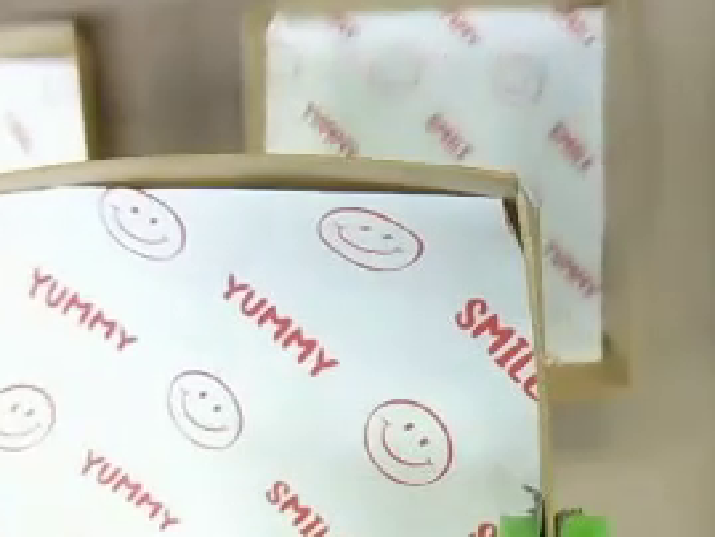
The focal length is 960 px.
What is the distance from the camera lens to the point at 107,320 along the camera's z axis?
0.608 feet

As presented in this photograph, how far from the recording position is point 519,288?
0.158 metres

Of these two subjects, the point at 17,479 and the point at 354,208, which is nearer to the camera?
the point at 354,208

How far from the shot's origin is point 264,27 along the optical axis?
35.7 centimetres

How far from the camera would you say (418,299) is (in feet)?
0.540

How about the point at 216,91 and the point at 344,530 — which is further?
the point at 216,91

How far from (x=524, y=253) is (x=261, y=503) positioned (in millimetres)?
75

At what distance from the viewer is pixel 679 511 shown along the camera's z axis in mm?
360

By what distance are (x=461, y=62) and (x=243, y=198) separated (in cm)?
19.4

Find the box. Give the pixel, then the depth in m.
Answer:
[240,429], 0.183 m

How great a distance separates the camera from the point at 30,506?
0.204 meters

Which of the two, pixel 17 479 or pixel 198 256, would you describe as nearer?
pixel 198 256

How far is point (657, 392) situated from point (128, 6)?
256 mm

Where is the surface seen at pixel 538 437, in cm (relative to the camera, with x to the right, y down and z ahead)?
(3.2, 3.0, 16.6)

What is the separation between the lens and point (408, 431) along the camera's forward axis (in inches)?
6.83

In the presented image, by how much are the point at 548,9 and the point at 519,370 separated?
0.681ft

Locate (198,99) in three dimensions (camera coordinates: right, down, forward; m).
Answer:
(-0.063, -0.065, 0.369)

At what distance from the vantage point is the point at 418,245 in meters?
0.161
